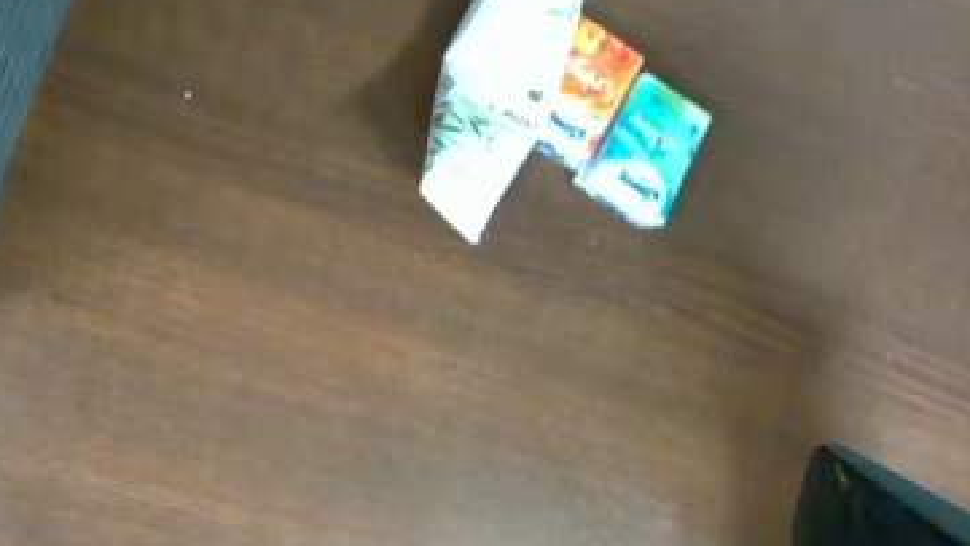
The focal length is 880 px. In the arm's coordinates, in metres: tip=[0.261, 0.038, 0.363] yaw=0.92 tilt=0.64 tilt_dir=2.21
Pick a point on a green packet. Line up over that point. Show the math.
Green packet: pixel (630, 178)
Spot straight below the gripper: (223, 363)
Error right in the image ≈ 0.219 m
Error up in the image ≈ 0.104 m
Image right, in the arm's axes = (cos(yaw), sin(yaw)) = (cos(0.92), sin(0.92)) = (0.606, 0.796)
Image up, in the arm's axes = (-sin(yaw), cos(yaw)) = (-0.796, 0.606)
Move = error right × image right + error up × image up = 0.219 × (0.606, 0.796) + 0.104 × (-0.796, 0.606) = (0.050, 0.237) m
New position = tip + move = (0.261, 0.038) + (0.050, 0.237) = (0.311, 0.275) m
Length of the move = √(0.050² + 0.237²) = 0.242 m
Lined up already (within 0.02 m)? 0.242 ≥ 0.02, so no
